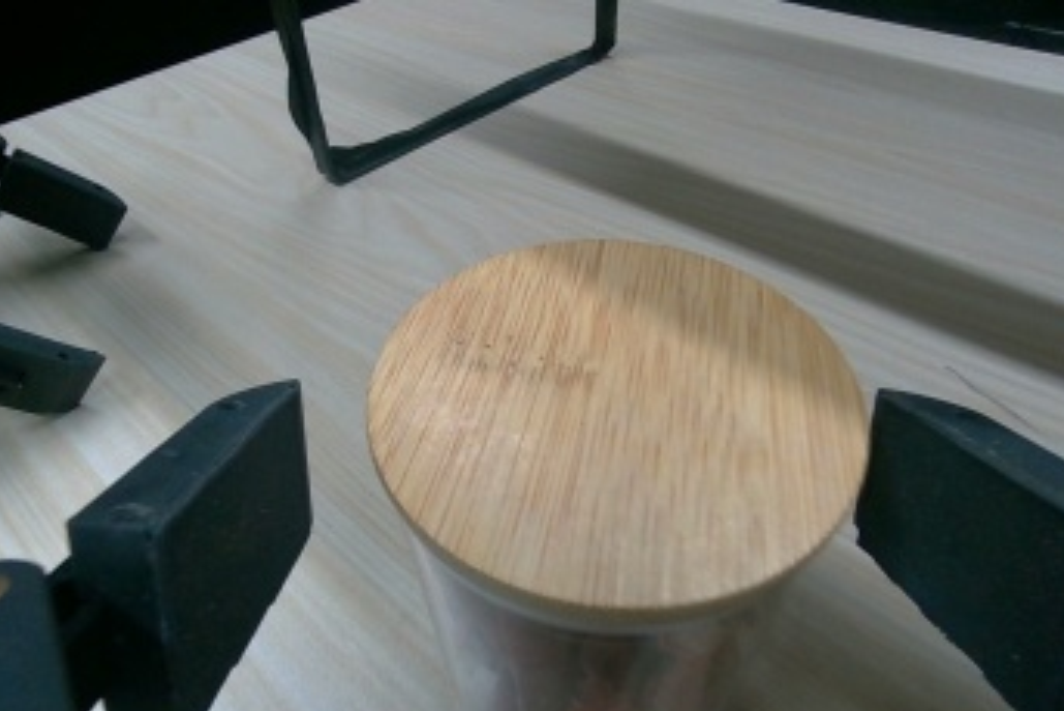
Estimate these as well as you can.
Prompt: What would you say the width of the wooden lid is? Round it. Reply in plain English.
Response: My estimate is 0.06 m.

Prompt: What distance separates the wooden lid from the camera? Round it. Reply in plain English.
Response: Maybe 0.09 m.

